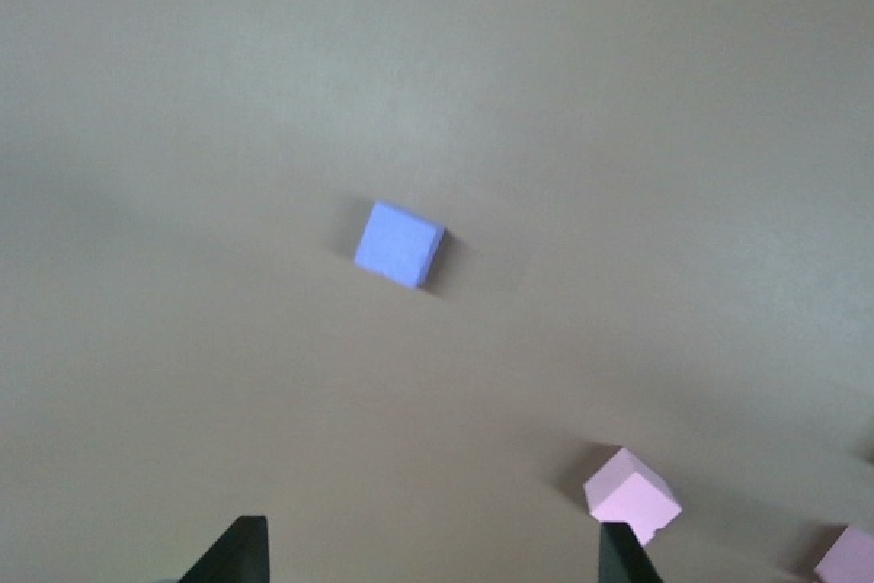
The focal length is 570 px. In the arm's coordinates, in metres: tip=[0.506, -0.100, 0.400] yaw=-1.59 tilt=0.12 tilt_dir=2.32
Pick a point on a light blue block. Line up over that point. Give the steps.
Light blue block: pixel (399, 243)
Going straight down, the gripper lands at: (496, 329)
Offset right in the picture ≈ -0.082 m
Offset up in the picture ≈ 0.086 m
Picture right, in the arm's axes = (cos(yaw), sin(yaw)) = (cos(-1.59), sin(-1.59)) = (-0.019, -1.000)
Picture up, in the arm's axes = (-sin(yaw), cos(yaw)) = (1.000, -0.019)
Move = offset right × picture right + offset up × picture up = -0.082 × (-0.019, -1.000) + 0.086 × (1.000, -0.019) = (0.088, 0.080) m
New position = tip + move = (0.506, -0.100) + (0.088, 0.080) = (0.594, -0.020) m
Length of the move = √(0.088² + 0.080²) = 0.119 m
Lined up already (within 0.02 m)? 0.119 ≥ 0.02, so no
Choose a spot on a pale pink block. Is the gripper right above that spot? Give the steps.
Pale pink block: pixel (626, 492)
Going straight down, the gripper lands at: (496, 329)
Offset right in the picture ≈ 0.123 m
Offset up in the picture ≈ -0.146 m
Picture right, in the arm's axes = (cos(yaw), sin(yaw)) = (cos(-1.59), sin(-1.59)) = (-0.019, -1.000)
Picture up, in the arm's axes = (-sin(yaw), cos(yaw)) = (1.000, -0.019)
Move = offset right × picture right + offset up × picture up = 0.123 × (-0.019, -1.000) + (-0.146) × (1.000, -0.019) = (-0.148, -0.120) m
New position = tip + move = (0.506, -0.100) + (-0.148, -0.120) = (0.358, -0.220) m
Length of the move = √((-0.148)² + (-0.120)²) = 0.191 m
Lined up (within 0.02 m)? 0.191 ≥ 0.02, so no
